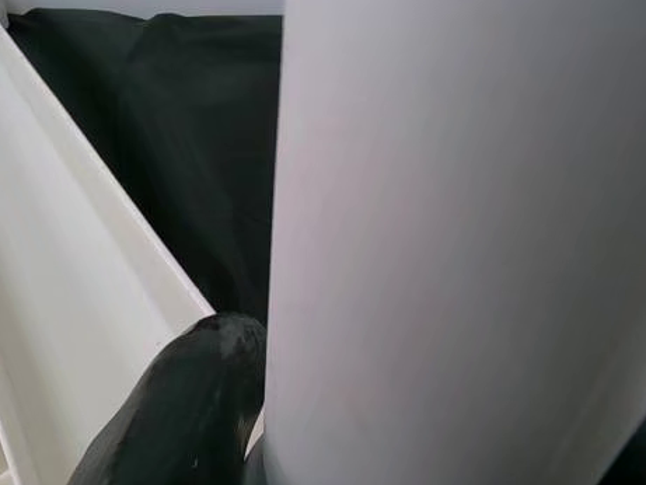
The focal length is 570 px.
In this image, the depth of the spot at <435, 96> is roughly 4.3 cm.
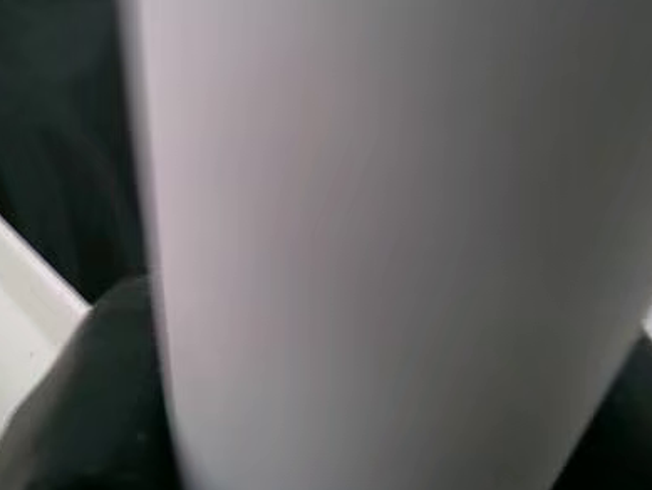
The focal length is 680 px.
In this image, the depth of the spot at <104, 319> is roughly 6.8 cm.
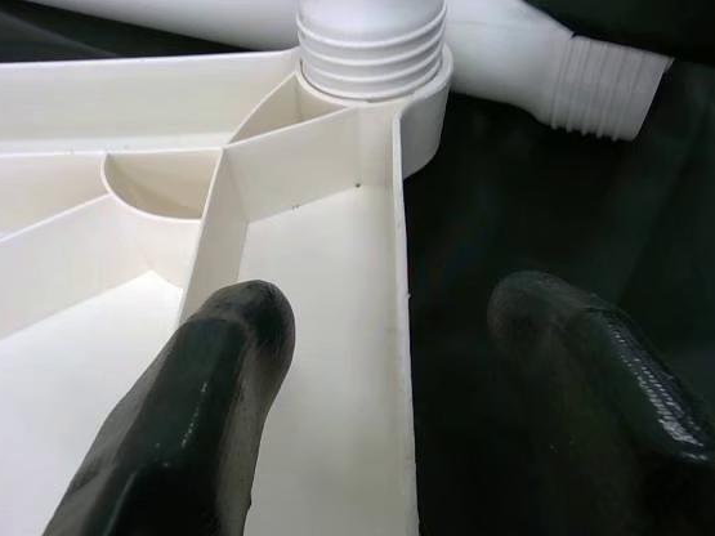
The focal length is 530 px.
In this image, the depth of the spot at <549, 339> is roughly 7.9 cm.
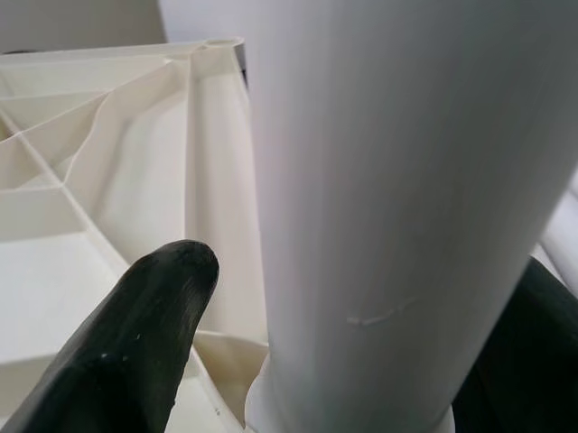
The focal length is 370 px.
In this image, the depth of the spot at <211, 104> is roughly 34.1 cm.
